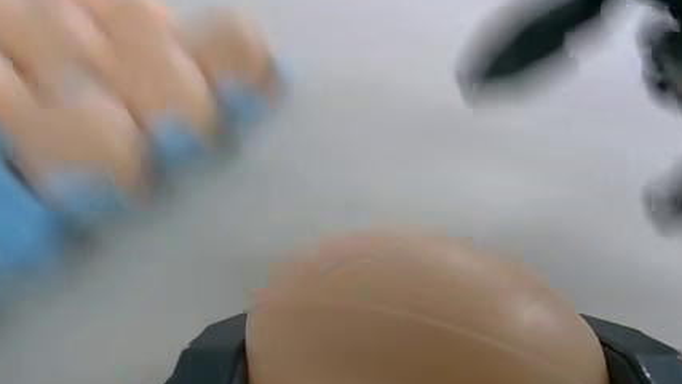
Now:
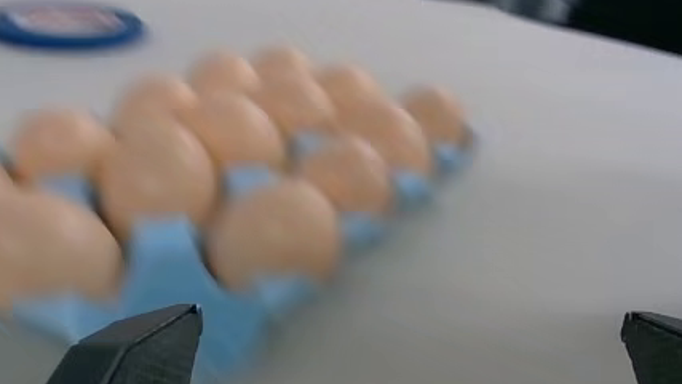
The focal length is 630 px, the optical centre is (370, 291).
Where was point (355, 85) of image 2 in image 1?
[139, 14]
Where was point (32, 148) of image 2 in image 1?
out of view
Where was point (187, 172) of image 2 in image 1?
out of view
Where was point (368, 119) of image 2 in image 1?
[137, 55]
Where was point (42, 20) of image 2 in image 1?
out of view
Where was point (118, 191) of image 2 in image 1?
out of view
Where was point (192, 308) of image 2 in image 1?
on the gripper
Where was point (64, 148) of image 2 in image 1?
out of view
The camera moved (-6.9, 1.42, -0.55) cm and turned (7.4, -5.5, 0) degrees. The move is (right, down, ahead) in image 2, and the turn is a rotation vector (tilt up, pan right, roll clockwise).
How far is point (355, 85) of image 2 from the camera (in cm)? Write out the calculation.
In image 1: (139, 14)
Lens distortion: small
With the camera's turn undone = (139, 14) rotated by (-7.4, 5.5, 0) degrees = (214, 113)
Disparity in x = 214 − 355 = -141 px
Pixels from centre = 214 − 370 = -156 px
Depth = (focal length × move right − pixels from centre × move ahead) / disparity = (630 × (-6.9) − (-156) × (-0.55)) / (-141) = (-4347 − 85.8) / (-141) = -4432.8 / (-141) = 31.4 cm
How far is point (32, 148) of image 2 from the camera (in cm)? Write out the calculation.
In image 1: out of view, so can't triangulate
Estimated depth ≈ 21.2 cm
